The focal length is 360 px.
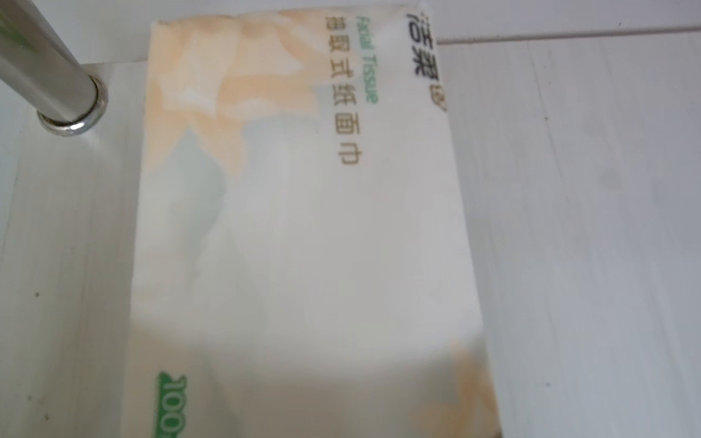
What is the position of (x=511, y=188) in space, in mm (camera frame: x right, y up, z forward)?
(66, 11, 157)

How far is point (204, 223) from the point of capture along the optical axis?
8.4cm

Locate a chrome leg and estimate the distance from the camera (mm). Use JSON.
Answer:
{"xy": [2, 30], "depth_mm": 116}

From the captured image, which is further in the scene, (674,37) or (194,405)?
(674,37)

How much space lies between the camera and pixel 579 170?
0.534 ft

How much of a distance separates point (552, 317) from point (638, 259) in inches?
1.71

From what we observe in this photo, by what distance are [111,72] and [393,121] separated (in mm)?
144

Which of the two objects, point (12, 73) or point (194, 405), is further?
point (12, 73)

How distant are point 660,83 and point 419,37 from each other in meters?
0.140

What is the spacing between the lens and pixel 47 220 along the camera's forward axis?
5.43 inches

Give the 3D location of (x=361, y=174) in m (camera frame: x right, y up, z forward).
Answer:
(0.002, 0.010, 0.092)

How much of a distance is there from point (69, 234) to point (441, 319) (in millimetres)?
147

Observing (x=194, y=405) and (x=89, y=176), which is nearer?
(x=194, y=405)

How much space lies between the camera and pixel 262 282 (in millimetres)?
80

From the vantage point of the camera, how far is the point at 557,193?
0.158 m

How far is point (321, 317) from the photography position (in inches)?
3.10

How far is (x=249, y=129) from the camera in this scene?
3.68 inches

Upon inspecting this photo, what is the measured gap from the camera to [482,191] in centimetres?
15.6
